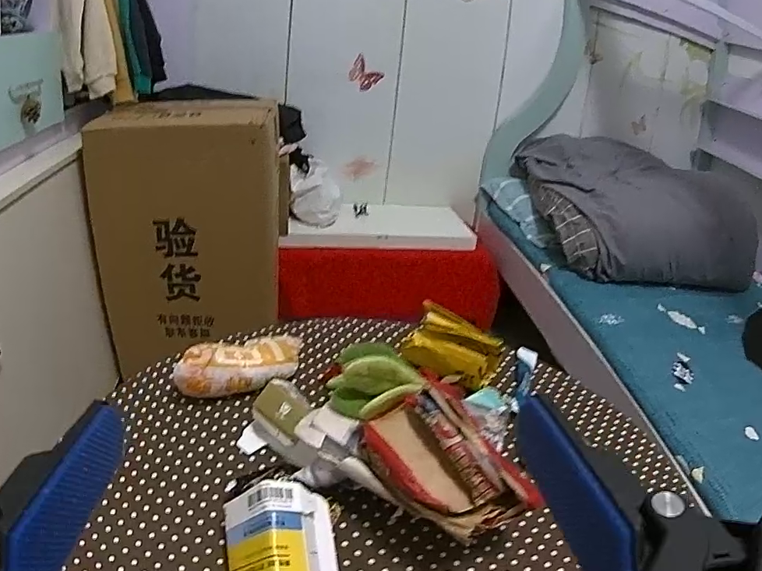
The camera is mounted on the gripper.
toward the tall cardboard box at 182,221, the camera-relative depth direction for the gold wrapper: farther
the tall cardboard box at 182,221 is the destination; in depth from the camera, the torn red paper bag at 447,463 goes farther
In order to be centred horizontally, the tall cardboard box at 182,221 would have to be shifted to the right.
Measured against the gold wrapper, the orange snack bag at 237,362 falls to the left in the image.
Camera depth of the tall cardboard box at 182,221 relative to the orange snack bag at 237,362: farther.
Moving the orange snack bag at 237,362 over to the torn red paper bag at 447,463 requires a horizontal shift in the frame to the right.
